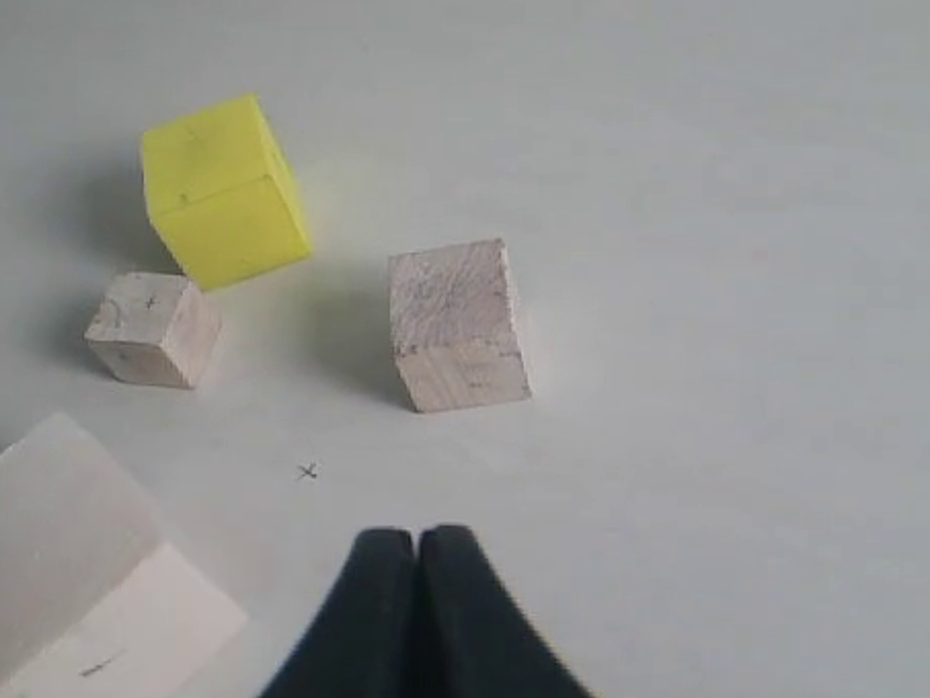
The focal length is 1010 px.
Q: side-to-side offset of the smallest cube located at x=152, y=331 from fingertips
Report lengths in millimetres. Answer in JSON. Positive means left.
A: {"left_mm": 109}
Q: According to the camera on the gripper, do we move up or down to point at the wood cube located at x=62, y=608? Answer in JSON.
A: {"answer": "down"}
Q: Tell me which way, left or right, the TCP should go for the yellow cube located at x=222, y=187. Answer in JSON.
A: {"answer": "left"}
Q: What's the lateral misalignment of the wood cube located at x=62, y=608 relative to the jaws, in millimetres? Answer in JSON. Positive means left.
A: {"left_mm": 111}
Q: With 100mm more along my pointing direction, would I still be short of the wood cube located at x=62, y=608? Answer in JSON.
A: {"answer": true}
